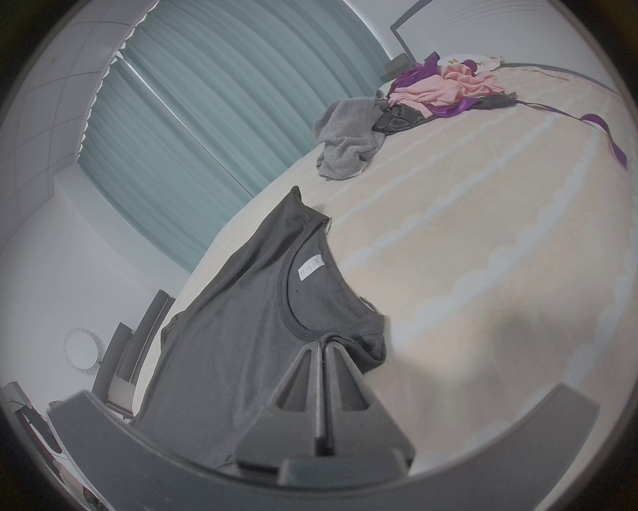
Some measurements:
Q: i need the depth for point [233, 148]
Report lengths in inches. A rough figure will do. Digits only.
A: 49
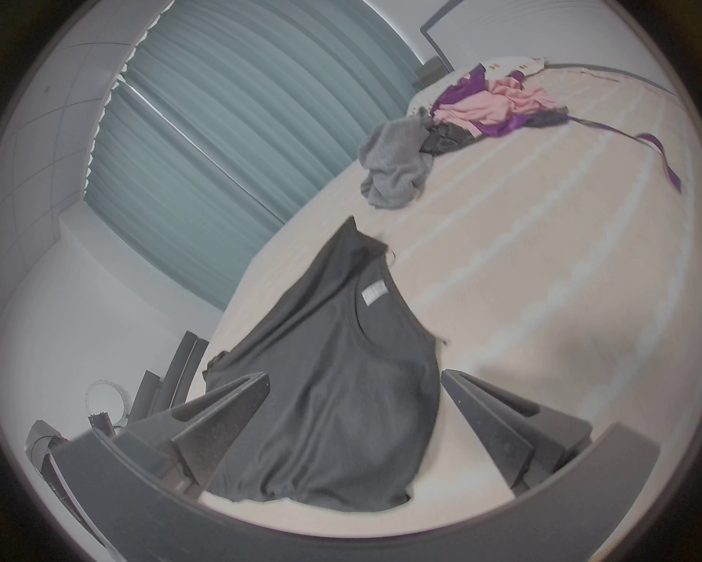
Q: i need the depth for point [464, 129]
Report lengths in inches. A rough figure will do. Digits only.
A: 11
